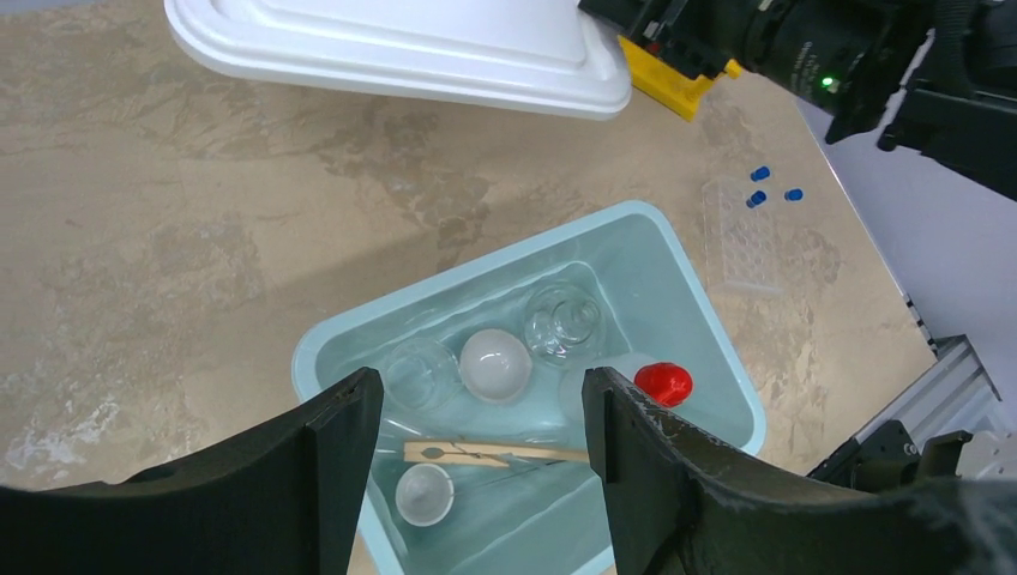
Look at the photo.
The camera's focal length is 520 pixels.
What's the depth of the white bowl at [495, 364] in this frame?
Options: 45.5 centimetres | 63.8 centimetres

45.5 centimetres

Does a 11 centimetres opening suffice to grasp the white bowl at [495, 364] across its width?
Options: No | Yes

Yes

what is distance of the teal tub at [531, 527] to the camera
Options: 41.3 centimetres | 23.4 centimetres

41.3 centimetres

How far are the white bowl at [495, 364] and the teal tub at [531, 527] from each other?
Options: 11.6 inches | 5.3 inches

5.3 inches

